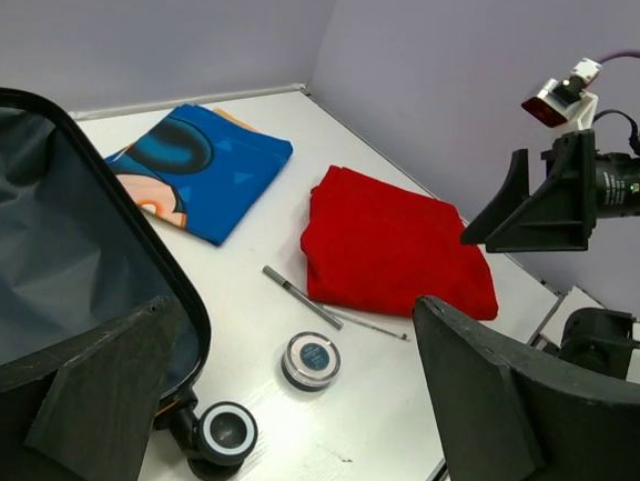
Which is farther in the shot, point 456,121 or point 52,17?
point 456,121

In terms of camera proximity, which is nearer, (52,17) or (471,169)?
(52,17)

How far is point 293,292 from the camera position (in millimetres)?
572

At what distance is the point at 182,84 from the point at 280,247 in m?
0.41

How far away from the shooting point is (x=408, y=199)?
29.96 inches

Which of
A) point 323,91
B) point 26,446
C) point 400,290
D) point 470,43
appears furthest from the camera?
point 323,91

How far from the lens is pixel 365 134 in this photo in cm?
101.5

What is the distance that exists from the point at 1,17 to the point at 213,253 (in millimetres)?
398

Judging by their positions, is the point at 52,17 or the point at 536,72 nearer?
the point at 52,17

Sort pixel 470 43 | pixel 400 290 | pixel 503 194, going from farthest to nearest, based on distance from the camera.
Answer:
pixel 470 43, pixel 400 290, pixel 503 194

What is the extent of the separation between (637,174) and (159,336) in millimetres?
436

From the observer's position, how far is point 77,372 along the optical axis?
84 millimetres

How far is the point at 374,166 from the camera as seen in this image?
2.897 ft

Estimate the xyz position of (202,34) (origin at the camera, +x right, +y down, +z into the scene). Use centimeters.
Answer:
(-20.8, -36.3, 76.8)

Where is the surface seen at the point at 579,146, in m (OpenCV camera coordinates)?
(0.215, -0.078, 0.363)

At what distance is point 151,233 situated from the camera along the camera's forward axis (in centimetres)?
41.1

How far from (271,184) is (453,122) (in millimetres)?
398

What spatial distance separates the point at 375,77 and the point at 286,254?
527 mm

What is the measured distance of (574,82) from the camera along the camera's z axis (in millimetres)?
403

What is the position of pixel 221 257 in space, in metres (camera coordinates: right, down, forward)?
(-0.132, 0.022, 0.578)

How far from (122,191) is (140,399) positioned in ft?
1.20

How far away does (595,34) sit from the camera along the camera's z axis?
0.67 meters

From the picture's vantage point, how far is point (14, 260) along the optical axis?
0.45 meters
